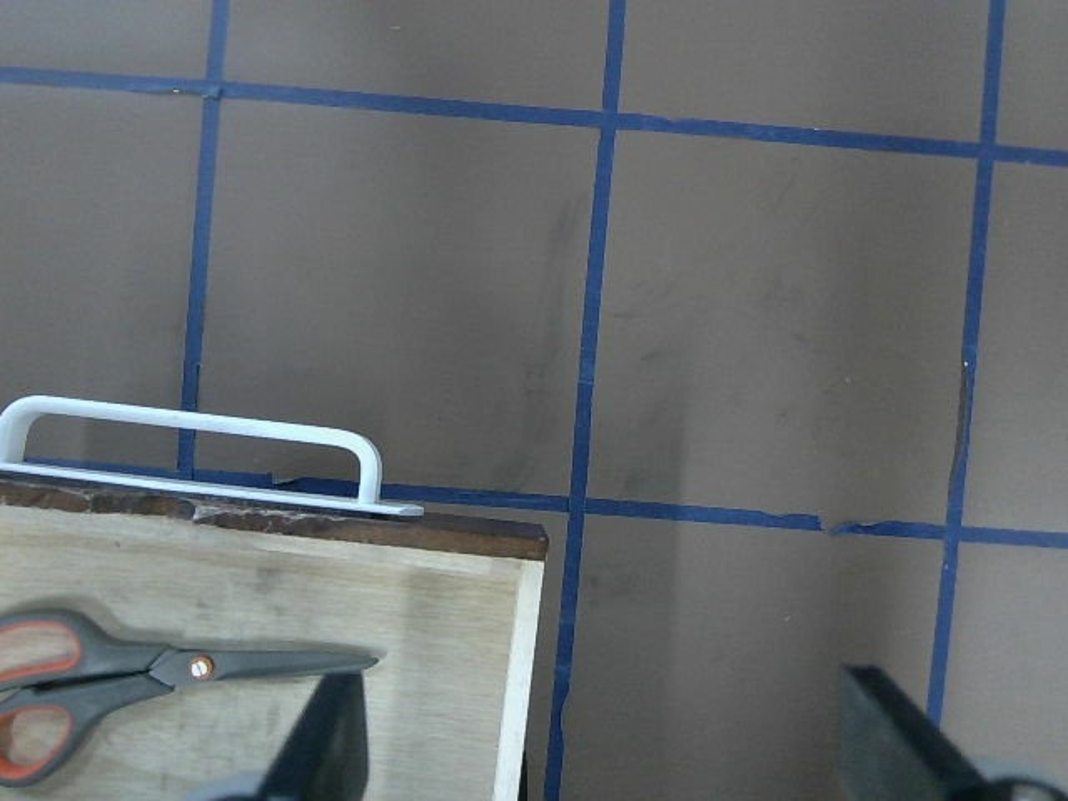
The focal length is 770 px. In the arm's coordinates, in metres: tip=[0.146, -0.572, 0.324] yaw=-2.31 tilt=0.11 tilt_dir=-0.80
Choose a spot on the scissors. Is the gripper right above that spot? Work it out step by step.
Scissors: pixel (75, 675)
Spot straight below the gripper: (555, 504)
Error right in the image ~ -0.224 m
Error up in the image ~ -0.061 m
Image right, in the arm's axes = (cos(yaw), sin(yaw)) = (cos(-2.31), sin(-2.31)) = (-0.674, -0.739)
Image up, in the arm's axes = (-sin(yaw), cos(yaw)) = (0.739, -0.674)
Move = error right * image right + error up * image up = -0.224 * (-0.674, -0.739) + (-0.061) * (0.739, -0.674) = (0.106, 0.207) m
Target = tip + move = (0.146, -0.572) + (0.106, 0.207) = (0.252, -0.365) m
Length of the move = sqrt(0.106**2 + 0.207**2) = 0.233 m
Lined up (within 0.02 m)? 0.233 >= 0.02, so no
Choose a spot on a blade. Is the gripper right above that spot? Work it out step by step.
Blade: pixel (184, 668)
Spot straight below the gripper: (555, 504)
Error right in the image ~ -0.177 m
Error up in the image ~ -0.060 m
Image right, in the arm's axes = (cos(yaw), sin(yaw)) = (cos(-2.31), sin(-2.31)) = (-0.674, -0.739)
Image up, in the arm's axes = (-sin(yaw), cos(yaw)) = (0.739, -0.674)
Move = error right * image right + error up * image up = -0.177 * (-0.674, -0.739) + (-0.060) * (0.739, -0.674) = (0.075, 0.171) m
Target = tip + move = (0.146, -0.572) + (0.075, 0.171) = (0.221, -0.401) m
Length of the move = sqrt(0.075**2 + 0.171**2) = 0.187 m
Lined up (within 0.02 m)? 0.187 >= 0.02, so no
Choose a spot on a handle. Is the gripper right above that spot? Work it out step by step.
Handle: pixel (20, 416)
Spot straight below the gripper: (555, 504)
Error right in the image ~ -0.235 m
Error up in the image ~ 0.059 m
Image right, in the arm's axes = (cos(yaw), sin(yaw)) = (cos(-2.31), sin(-2.31)) = (-0.674, -0.739)
Image up, in the arm's axes = (-sin(yaw), cos(yaw)) = (0.739, -0.674)
Move = error right * image right + error up * image up = -0.235 * (-0.674, -0.739) + 0.059 * (0.739, -0.674) = (0.202, 0.134) m
Target = tip + move = (0.146, -0.572) + (0.202, 0.134) = (0.348, -0.438) m
Length of the move = sqrt(0.202**2 + 0.134**2) = 0.242 m
Lined up (within 0.02 m)? 0.242 >= 0.02, so no
